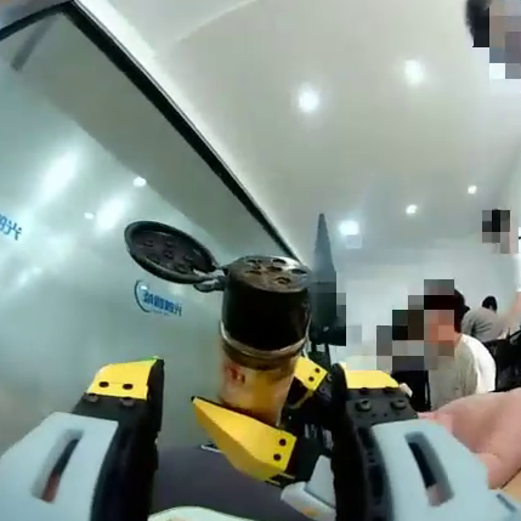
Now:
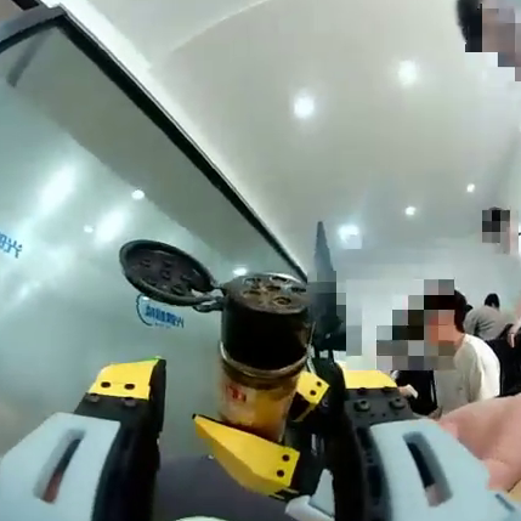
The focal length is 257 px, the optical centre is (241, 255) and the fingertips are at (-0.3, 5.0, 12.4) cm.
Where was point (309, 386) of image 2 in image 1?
[307, 372]
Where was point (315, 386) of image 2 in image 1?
[313, 373]
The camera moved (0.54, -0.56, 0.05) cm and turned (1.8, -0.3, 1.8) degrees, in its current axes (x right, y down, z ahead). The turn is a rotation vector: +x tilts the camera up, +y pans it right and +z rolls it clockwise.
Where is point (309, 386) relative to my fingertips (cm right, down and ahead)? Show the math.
Same point in image 1: (307, 372)
Lens distortion: too large to triangulate
Depth ~ 13.5 cm
Right of the camera ~ 4.0 cm
Down from the camera ~ 7.9 cm
From the fingertips = (right, down, depth) - fingertips = (4.0, 7.9, 13.5) - (-0.3, 5.0, 12.4) = (4.3, 2.9, 1.1) cm
Would the fingertips close on that exact spot? no
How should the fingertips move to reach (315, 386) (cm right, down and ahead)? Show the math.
Same point in image 1: (313, 373)
Lens distortion: too large to triangulate
Depth ~ 13.5 cm
Right of the camera ~ 4.4 cm
Down from the camera ~ 7.9 cm
From the fingertips = (right, down, depth) - fingertips = (4.4, 7.9, 13.5) - (-0.3, 5.0, 12.4) = (4.7, 2.9, 1.1) cm
Would the fingertips close on that exact spot? no
